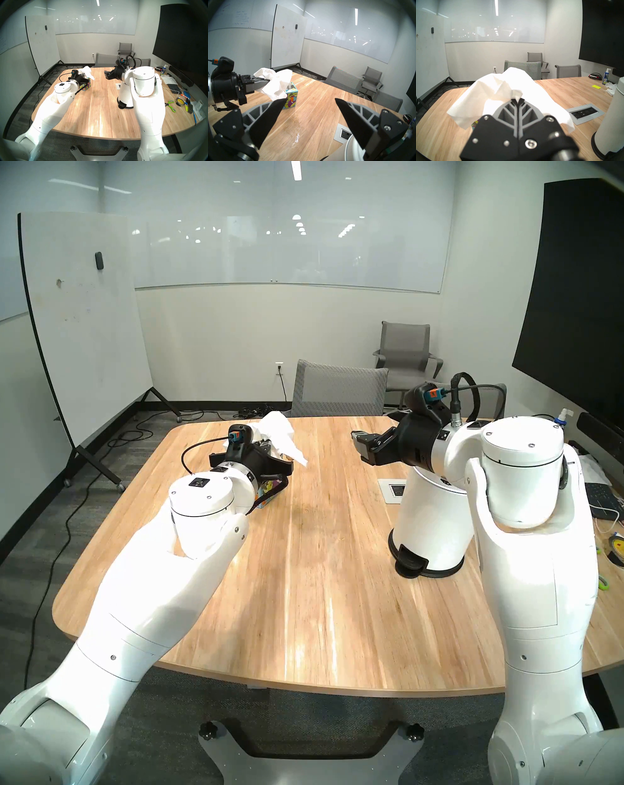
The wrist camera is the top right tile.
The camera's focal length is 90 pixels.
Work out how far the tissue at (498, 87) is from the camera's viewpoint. 0.106 m from the camera.
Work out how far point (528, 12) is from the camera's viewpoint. 2.144 m from the camera.
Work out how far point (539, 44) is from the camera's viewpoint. 2.497 m from the camera.
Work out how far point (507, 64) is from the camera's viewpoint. 1.071 m from the camera.
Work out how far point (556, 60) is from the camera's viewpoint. 2.026 m from the camera.
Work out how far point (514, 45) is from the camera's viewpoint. 2.353 m from the camera.
